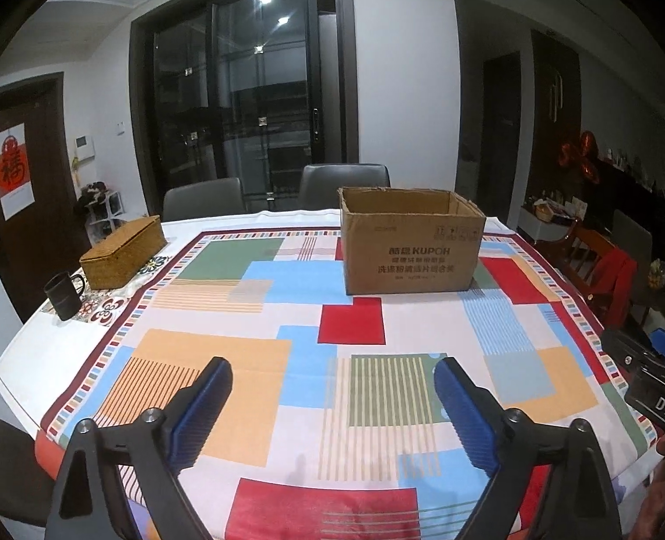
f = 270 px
From the viewpoint, the spot at pixel (479,162) is farther than the spot at pixel (257,388) by approximately 276.0 centimetres.
Comparing how far the spot at pixel (120,232) and the spot at pixel (256,308) are from the camera, the nearer is the spot at pixel (256,308).
Of the spot at pixel (416,61) and the spot at pixel (343,344), the more distant from the viewpoint is the spot at pixel (416,61).
The distance between the lens and the spot at pixel (520,291) is 44.5 centimetres.
